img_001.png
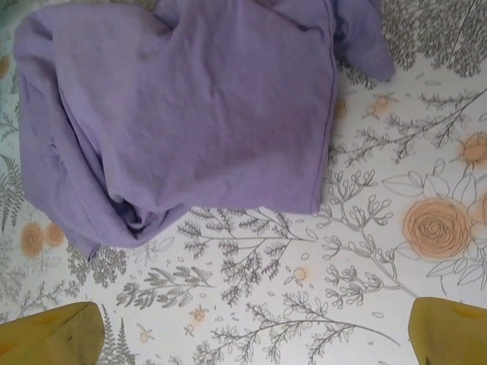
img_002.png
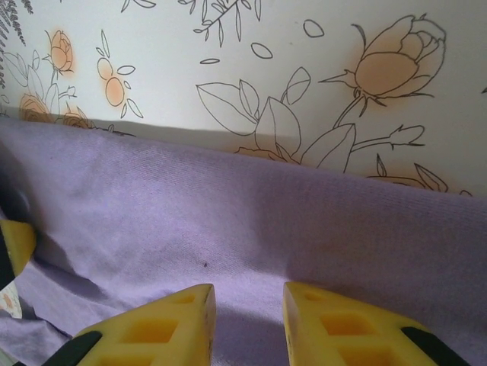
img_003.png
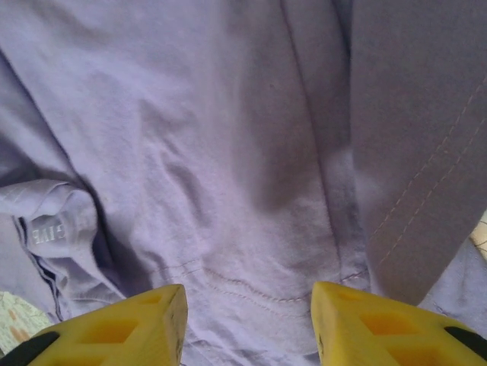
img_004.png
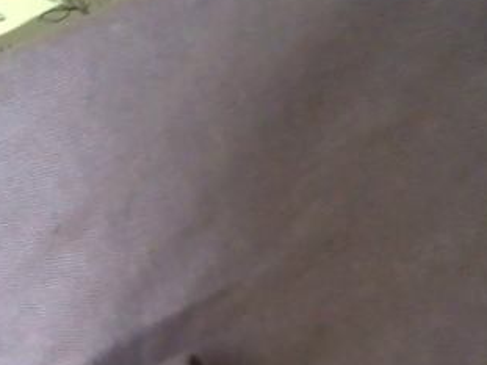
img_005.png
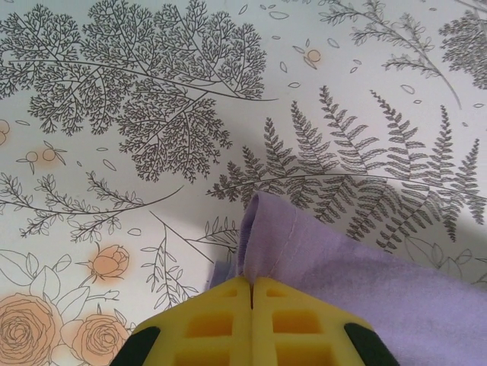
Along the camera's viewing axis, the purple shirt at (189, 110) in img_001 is 25.7 cm out.
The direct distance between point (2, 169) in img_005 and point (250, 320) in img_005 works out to 16.6 cm.
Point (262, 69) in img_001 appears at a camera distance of 25.5 cm.
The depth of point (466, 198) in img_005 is 16.9 cm.
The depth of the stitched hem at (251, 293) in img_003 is 16.2 cm.
